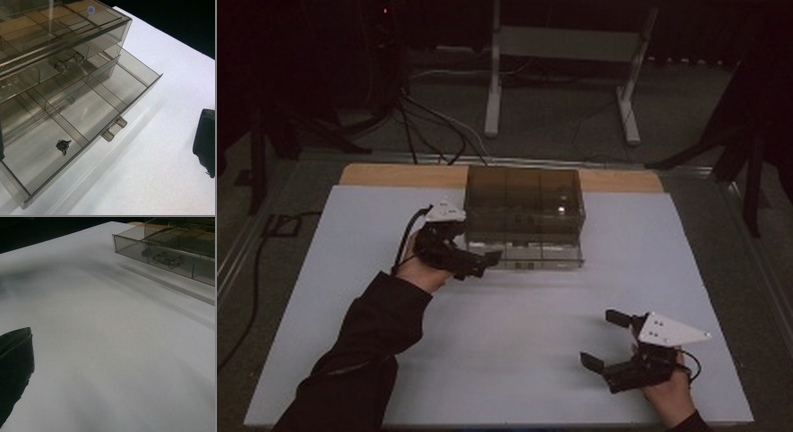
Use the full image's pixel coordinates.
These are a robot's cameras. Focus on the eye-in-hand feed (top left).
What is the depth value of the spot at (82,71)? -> Looks like 24.5 cm.
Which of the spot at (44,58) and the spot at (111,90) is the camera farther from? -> That would be the spot at (111,90).
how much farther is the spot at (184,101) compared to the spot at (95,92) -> Roughly 4.5 cm farther from the camera.
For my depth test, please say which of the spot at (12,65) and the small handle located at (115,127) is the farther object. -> It's the small handle located at (115,127).
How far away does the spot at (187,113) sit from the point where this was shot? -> That's 33.0 cm.
